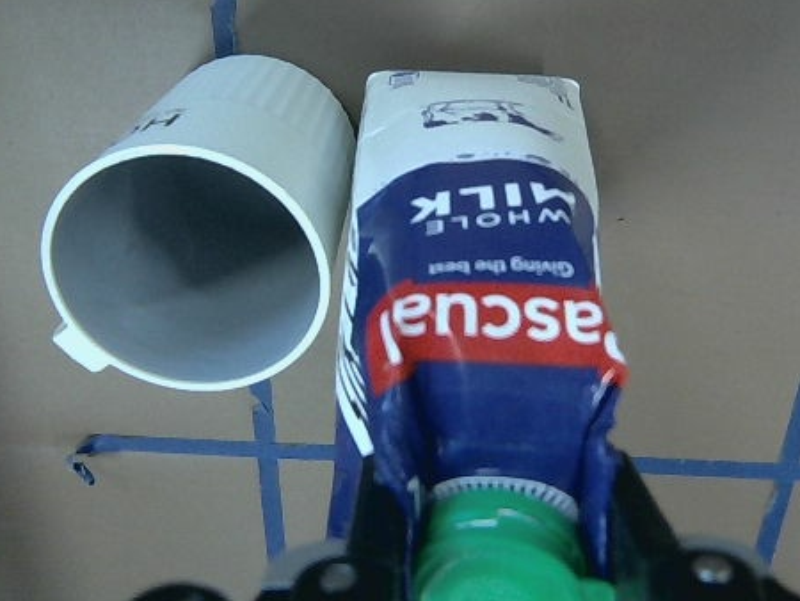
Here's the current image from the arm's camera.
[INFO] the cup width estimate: 7.7 centimetres.
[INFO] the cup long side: 11.5 centimetres.
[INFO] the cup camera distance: 31.4 centimetres.
